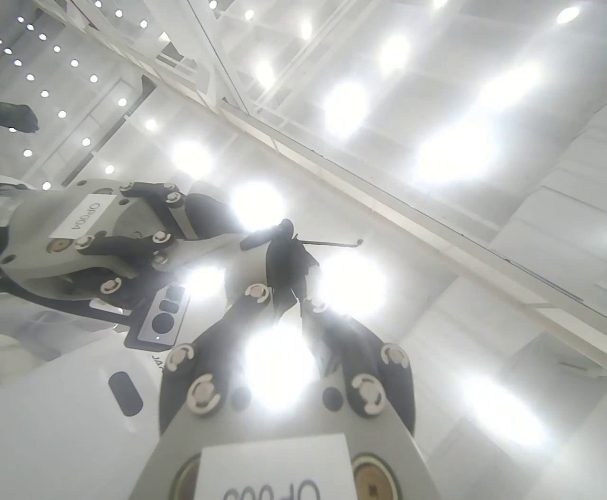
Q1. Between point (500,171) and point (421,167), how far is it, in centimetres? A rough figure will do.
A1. 137 cm

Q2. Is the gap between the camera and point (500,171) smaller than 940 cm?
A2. yes

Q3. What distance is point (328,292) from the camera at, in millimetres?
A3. 101 mm

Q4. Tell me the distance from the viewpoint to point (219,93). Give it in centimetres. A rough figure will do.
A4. 502 cm

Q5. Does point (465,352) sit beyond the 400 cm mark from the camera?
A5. yes

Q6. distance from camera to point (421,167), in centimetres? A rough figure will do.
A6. 445 cm

